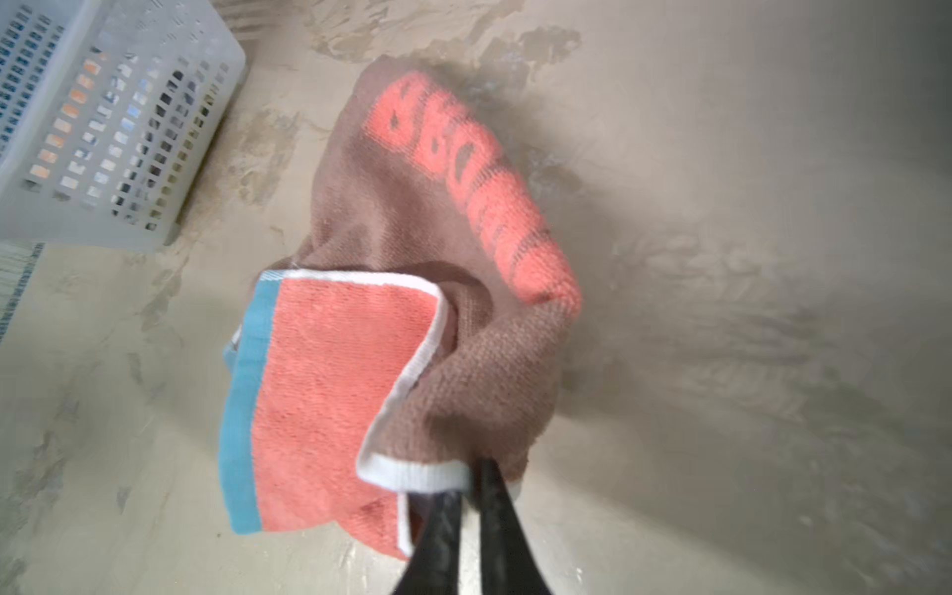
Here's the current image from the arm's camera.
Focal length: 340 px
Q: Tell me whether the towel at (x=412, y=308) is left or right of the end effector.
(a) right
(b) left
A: b
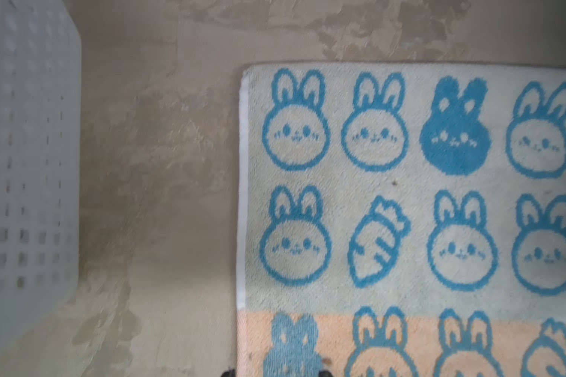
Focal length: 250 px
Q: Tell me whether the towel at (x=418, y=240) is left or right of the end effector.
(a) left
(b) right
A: b
